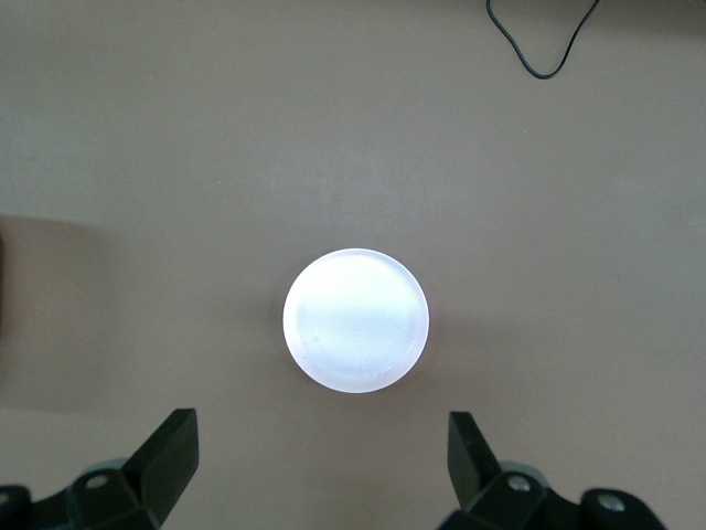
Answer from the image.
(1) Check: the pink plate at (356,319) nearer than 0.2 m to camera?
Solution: No
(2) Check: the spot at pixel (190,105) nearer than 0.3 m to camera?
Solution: No
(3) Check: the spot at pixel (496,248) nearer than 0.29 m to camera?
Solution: No
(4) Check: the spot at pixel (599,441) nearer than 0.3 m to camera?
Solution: No
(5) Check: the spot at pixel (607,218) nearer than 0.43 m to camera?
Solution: No
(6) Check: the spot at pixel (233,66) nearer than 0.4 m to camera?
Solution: No
